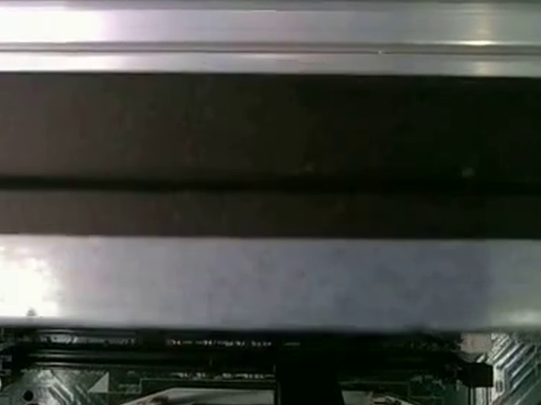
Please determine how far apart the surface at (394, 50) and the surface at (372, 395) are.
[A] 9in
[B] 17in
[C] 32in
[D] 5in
D

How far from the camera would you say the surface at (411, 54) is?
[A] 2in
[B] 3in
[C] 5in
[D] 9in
D

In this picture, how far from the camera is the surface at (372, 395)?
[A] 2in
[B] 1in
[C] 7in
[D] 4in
C

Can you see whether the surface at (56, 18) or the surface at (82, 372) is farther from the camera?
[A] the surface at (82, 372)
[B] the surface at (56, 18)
B

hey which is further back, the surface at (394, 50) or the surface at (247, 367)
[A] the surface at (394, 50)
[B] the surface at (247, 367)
A

